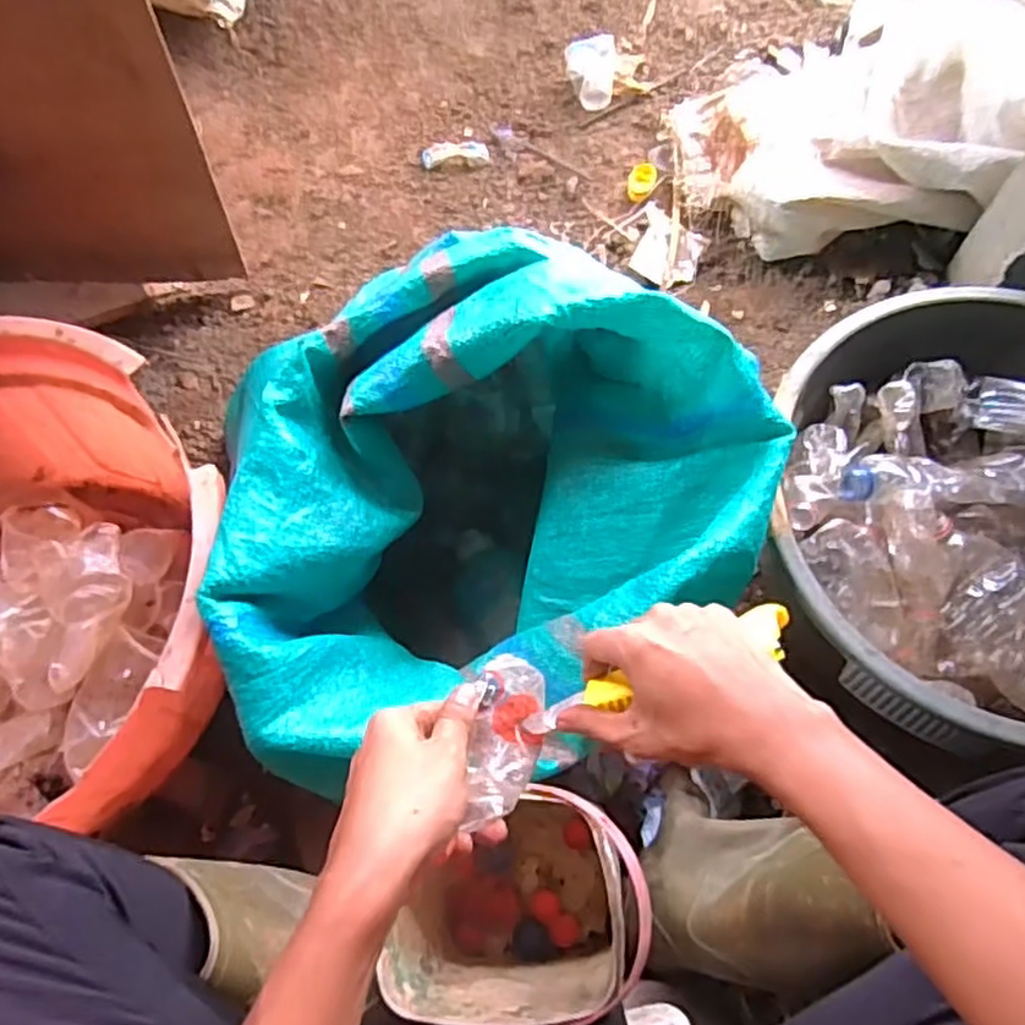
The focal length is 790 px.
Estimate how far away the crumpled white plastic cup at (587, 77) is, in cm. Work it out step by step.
Opposite edges: (592, 36), (592, 112)
Physical size ~ 11.4 cm
Size in the image = 112 - 36 = 76 px
Depth = focal length * physical size / size in the image = 790 * 11.4 / 76 = 118.5 cm
